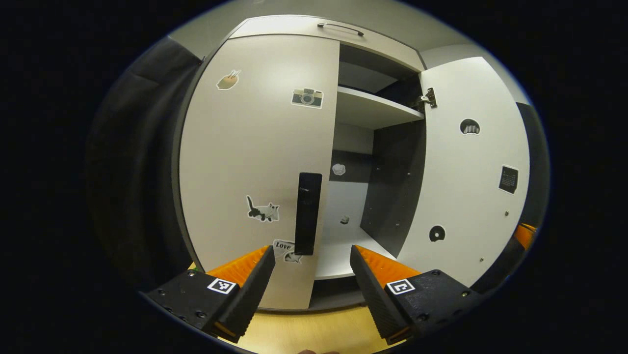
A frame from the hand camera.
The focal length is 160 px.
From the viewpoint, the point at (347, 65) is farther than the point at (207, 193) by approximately 11.2 centimetres.
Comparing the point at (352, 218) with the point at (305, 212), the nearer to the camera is the point at (305, 212).
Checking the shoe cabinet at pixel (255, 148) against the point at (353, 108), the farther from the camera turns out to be the point at (353, 108).
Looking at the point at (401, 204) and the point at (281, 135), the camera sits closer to the point at (281, 135).
